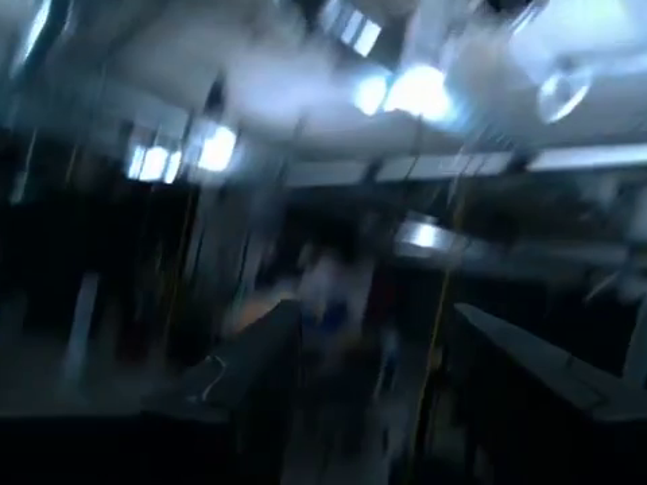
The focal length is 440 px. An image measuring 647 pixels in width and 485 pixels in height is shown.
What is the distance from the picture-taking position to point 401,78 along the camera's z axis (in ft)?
9.22

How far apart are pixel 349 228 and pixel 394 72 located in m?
1.39

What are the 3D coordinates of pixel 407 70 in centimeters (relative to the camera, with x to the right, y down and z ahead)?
(52.8, -107.3, 272.3)

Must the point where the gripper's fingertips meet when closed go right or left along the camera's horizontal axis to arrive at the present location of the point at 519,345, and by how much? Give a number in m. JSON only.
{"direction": "right", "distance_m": 0.022}

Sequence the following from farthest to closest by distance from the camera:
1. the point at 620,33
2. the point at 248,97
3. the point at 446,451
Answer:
1. the point at 248,97
2. the point at 446,451
3. the point at 620,33

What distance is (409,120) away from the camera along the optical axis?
3203 millimetres

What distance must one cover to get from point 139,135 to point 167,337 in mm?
1713

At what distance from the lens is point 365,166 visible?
3.77m

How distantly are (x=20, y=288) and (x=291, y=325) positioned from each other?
13.419 feet

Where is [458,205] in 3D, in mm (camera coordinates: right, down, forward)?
(1146, -313, 3672)

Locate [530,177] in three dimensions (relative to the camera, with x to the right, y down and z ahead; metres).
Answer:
(1.704, -0.538, 3.548)

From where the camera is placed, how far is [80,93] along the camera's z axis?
3.51m

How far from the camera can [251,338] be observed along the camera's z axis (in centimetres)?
8.3

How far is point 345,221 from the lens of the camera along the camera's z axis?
148.18 inches

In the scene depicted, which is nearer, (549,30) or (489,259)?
(549,30)

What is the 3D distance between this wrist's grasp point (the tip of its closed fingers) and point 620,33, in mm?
2643

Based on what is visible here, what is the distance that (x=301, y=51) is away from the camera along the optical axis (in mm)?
2797

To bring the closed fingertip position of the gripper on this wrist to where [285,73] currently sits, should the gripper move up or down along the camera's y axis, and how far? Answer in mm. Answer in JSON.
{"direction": "up", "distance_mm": 1179}

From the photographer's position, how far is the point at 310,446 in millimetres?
3414

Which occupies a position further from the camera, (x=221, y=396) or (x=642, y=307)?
(x=642, y=307)

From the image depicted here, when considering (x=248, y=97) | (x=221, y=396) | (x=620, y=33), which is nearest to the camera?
(x=221, y=396)

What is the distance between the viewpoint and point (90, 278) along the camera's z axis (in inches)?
143.07

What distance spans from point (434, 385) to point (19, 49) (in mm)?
3791

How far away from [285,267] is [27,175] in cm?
212.3

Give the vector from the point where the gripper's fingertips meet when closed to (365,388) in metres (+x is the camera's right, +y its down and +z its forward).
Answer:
(0.334, 1.171, 3.442)

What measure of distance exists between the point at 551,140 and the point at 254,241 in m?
2.44

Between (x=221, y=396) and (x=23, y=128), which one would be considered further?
(x=23, y=128)
